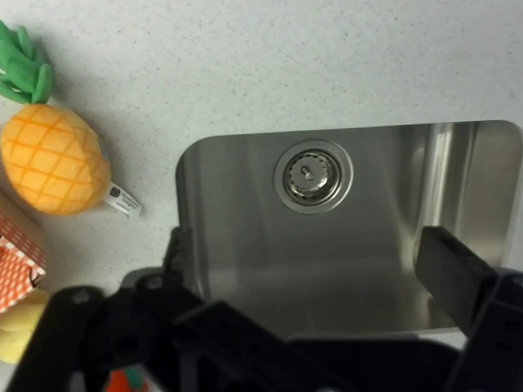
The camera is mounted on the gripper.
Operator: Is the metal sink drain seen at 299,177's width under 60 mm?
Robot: No
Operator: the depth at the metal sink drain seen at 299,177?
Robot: Looking through the camera, the metal sink drain seen at 299,177 is about 482 mm away.
